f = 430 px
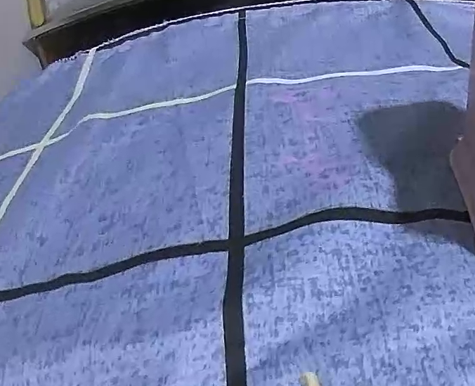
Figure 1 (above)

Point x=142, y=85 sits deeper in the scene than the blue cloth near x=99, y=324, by 18.1cm.
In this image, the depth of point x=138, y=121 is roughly 29.1cm.
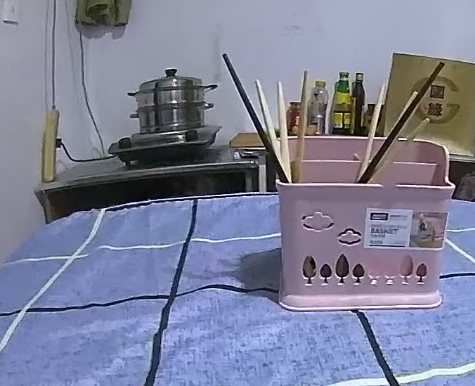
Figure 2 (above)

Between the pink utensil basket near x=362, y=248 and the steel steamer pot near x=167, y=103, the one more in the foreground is the pink utensil basket.
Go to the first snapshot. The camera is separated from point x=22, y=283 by 19.4cm.
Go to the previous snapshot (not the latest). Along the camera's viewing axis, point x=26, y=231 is 22.7cm out.
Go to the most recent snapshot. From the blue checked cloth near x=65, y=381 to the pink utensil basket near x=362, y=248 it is 25.7cm.
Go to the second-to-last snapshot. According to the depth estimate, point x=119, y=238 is 19.8cm from the camera.
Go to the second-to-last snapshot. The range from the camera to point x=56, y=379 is 14.5cm.
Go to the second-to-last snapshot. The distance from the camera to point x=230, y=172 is 21.7cm.
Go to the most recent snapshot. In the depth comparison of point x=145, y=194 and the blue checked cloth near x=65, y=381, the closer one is the blue checked cloth near x=65, y=381.
